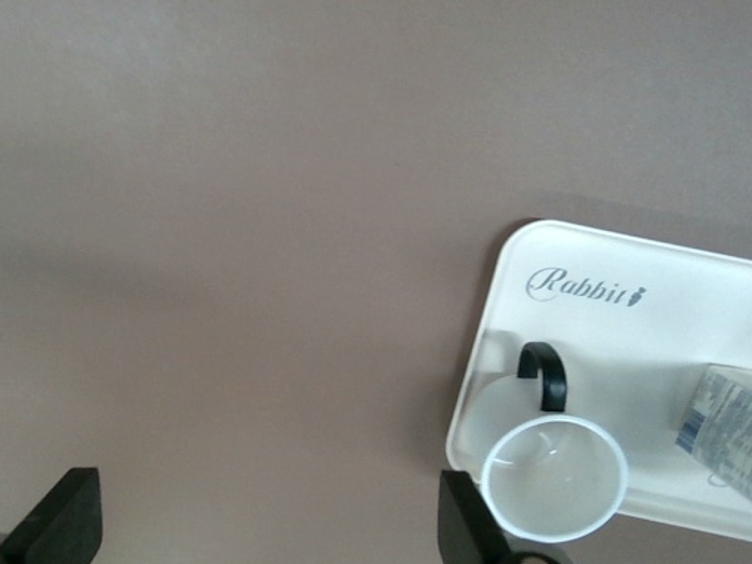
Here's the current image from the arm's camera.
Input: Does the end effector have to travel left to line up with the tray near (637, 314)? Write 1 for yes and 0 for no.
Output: 0
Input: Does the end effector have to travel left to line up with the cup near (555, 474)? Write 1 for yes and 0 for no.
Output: 0
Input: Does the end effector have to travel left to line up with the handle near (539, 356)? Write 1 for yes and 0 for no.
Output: 0
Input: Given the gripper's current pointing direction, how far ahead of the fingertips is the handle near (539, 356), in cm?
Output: Something like 23.2 centimetres.
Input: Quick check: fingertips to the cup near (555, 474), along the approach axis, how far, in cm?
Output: Around 28.2 centimetres forward.
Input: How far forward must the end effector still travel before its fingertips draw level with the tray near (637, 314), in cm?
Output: 27.6 centimetres from the fingertips.
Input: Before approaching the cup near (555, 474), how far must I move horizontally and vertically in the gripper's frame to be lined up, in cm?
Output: It's 21.0 centimetres right and 11.4 centimetres down in the gripper's frame.
